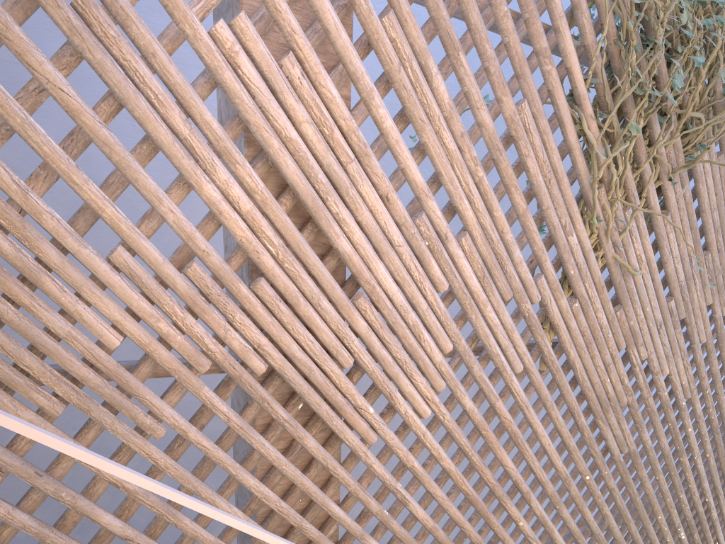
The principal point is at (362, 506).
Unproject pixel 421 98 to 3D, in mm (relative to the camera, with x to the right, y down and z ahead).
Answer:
(125, -862, 1232)

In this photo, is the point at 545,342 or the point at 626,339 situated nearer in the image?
the point at 545,342

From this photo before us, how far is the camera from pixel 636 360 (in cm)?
203

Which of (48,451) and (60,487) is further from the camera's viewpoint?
(48,451)

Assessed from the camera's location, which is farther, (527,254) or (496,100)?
(527,254)

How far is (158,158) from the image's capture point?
231 cm

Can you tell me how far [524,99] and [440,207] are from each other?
1.69m

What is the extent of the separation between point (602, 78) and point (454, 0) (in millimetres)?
485

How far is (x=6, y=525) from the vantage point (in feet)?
3.58

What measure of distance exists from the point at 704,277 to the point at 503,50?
3.91ft

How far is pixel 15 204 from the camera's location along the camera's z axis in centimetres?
94

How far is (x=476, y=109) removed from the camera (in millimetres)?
1319

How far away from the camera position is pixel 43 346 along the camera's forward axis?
3.21ft

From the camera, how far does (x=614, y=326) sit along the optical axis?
1.89 metres

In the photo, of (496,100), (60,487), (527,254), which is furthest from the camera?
(527,254)

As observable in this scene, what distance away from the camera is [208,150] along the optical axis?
1023 mm

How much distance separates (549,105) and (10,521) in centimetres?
337

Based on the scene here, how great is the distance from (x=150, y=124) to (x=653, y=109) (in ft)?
4.76

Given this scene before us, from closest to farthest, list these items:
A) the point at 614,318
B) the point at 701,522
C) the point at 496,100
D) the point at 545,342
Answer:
the point at 496,100 < the point at 545,342 < the point at 614,318 < the point at 701,522

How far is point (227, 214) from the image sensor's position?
42.4 inches

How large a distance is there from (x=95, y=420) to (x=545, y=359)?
1290mm

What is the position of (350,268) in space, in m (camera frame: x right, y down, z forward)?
(-0.03, -0.52, 1.28)

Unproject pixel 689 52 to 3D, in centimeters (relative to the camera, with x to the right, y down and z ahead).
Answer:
(83, -115, 147)
